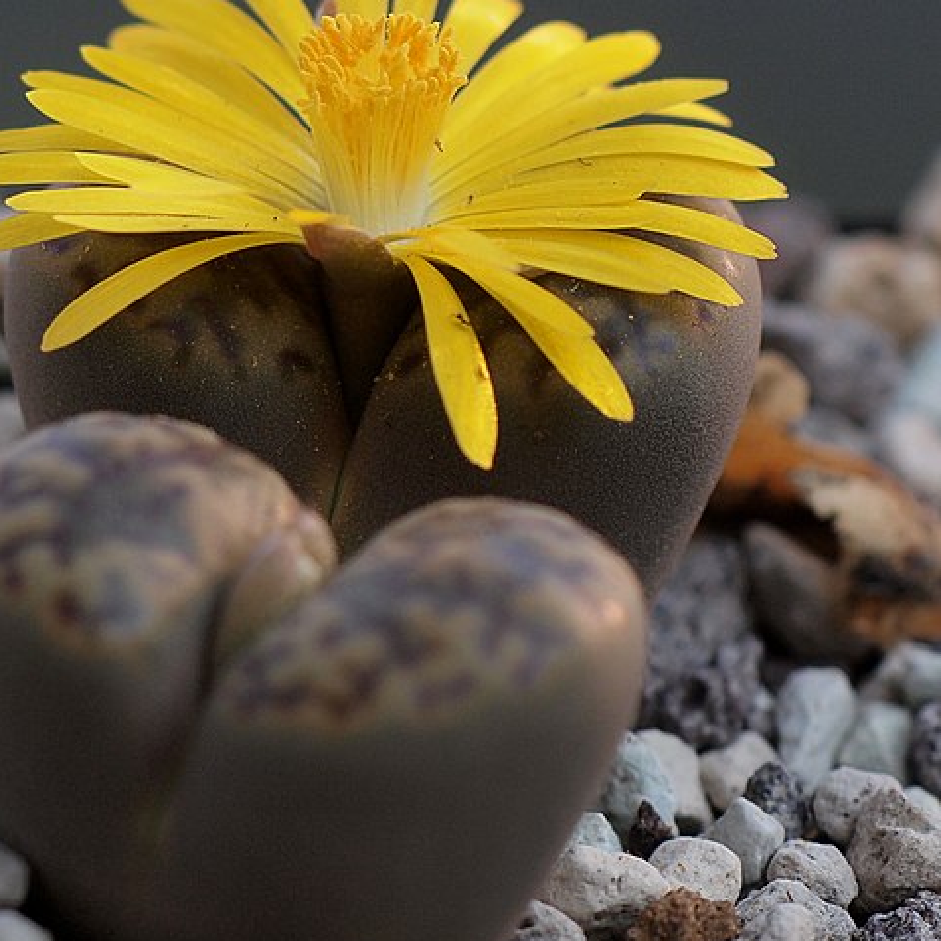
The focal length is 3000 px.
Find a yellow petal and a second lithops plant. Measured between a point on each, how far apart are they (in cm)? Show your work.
Yellow petal: pixel (165, 137), depth ≈ 10.9 cm
Second lithops plant: pixel (390, 242), depth ≈ 10.8 cm
Difference in the image plane ≈ 0.9 cm
Depth difference = 10.9 - 10.8 = 0.1 cm
Total distance = √(difference in the image plane² + depth difference²) = √(0.9² + 0.1²) = 0.9 cm
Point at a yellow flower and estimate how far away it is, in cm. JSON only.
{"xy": [382, 153], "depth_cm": 10.9}
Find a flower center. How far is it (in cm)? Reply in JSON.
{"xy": [378, 113], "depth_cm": 10.9}
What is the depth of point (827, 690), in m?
0.13
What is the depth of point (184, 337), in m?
0.11
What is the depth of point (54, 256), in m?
0.11
